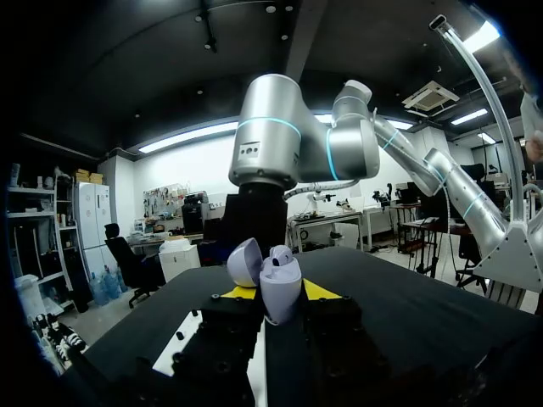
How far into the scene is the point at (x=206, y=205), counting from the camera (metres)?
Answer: Estimated at 2.71 metres.
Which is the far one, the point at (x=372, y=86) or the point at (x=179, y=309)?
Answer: The point at (x=372, y=86) is more distant.
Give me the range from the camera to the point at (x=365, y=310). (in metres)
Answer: The point at (x=365, y=310) sits about 0.25 metres away.
